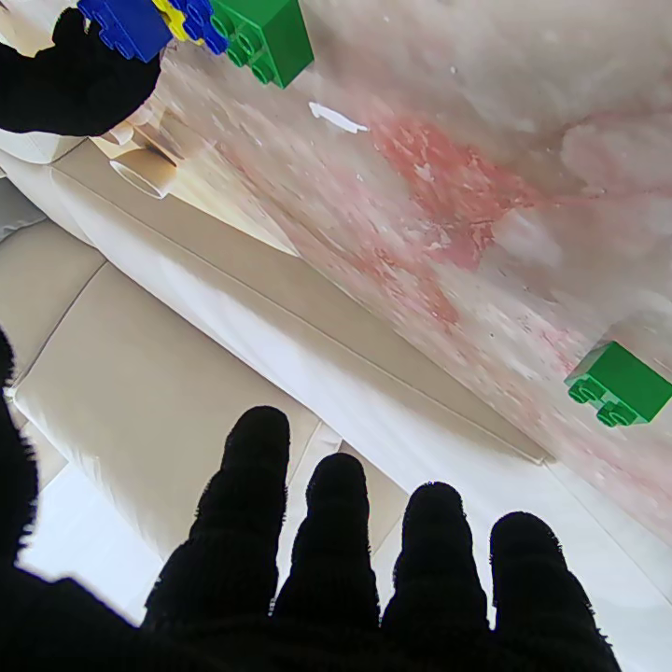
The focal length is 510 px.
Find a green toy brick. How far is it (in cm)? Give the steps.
Location: (614, 384)
Edge pixels: (597, 414), (640, 361)
Span in the image = sqrt((640 - 597)^2 + (414 - 361)^2) = 68 px
Physical span: about 3.1 cm
Depth = focal length * physical span / span in the image = 510 * 3.1 / 68 = 23.2 cm
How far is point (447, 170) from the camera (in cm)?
20.7
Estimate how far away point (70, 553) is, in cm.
55.2
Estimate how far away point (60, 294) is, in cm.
66.4
